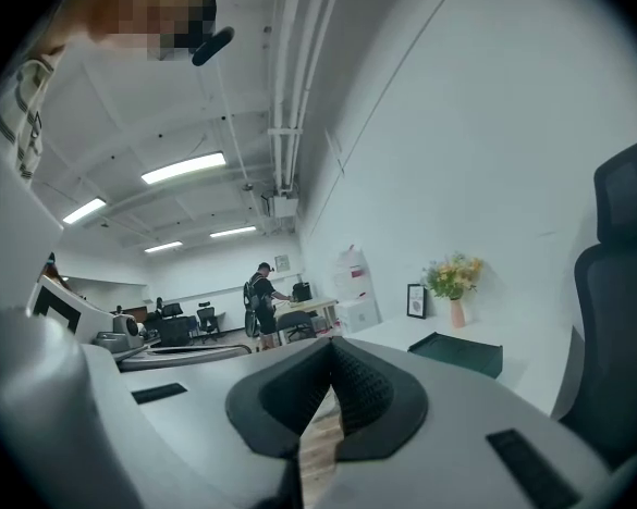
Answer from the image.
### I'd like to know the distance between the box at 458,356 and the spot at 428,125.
Around 3.2 feet.

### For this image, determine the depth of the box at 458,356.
Around 1.0 feet.

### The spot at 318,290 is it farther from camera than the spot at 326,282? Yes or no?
Yes.

